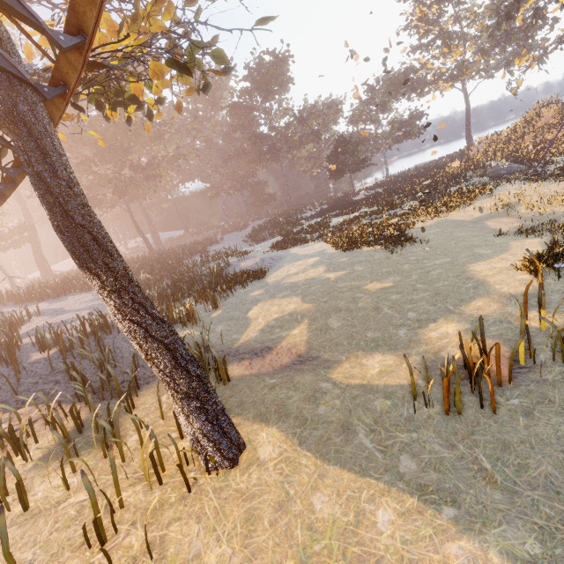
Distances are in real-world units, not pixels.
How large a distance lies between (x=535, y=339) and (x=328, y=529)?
5934 mm

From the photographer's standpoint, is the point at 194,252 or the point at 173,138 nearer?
the point at 194,252

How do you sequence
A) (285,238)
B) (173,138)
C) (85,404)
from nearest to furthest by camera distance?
(85,404), (285,238), (173,138)

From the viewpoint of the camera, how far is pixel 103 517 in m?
4.45

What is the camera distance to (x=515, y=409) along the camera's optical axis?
4965mm

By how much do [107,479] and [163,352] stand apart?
2.81 m

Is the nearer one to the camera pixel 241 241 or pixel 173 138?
pixel 241 241

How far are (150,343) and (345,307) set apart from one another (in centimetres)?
733

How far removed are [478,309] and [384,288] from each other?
10.9 feet

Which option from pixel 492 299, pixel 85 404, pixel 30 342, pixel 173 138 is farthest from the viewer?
pixel 173 138

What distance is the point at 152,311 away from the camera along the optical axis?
4.56m

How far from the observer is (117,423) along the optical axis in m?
5.37

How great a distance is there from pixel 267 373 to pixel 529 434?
545 centimetres

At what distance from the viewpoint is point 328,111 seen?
60219mm

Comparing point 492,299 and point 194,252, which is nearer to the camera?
point 492,299

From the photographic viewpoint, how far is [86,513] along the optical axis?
455 centimetres

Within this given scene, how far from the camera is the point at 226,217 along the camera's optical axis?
76.0m

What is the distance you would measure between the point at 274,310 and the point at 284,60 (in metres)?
51.7

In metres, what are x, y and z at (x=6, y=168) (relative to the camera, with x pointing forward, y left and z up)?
(5.36, 5.23, 2.15)

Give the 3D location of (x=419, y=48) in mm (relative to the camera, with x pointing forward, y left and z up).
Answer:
(55531, -27158, 45900)

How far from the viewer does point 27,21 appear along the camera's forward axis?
2850 mm

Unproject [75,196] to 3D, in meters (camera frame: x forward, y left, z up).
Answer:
(3.85, 2.82, 1.16)

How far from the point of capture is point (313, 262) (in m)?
17.2
